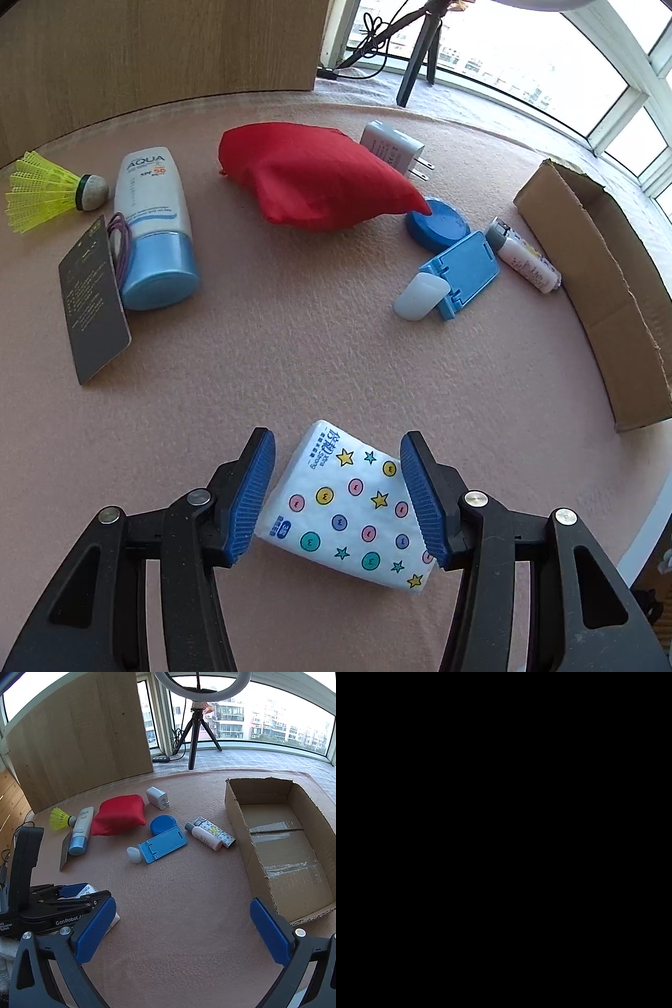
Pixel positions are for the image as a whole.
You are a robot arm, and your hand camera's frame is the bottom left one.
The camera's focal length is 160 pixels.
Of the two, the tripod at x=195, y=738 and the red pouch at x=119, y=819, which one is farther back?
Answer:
the tripod
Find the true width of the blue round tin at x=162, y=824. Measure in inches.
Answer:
1.9 inches
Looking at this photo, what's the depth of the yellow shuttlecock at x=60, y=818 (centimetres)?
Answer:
31.7 centimetres
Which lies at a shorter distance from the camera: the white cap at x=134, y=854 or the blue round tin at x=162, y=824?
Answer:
the white cap
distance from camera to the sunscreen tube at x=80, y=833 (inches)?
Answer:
11.3 inches
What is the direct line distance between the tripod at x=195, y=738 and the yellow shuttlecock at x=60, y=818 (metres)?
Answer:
0.429 metres
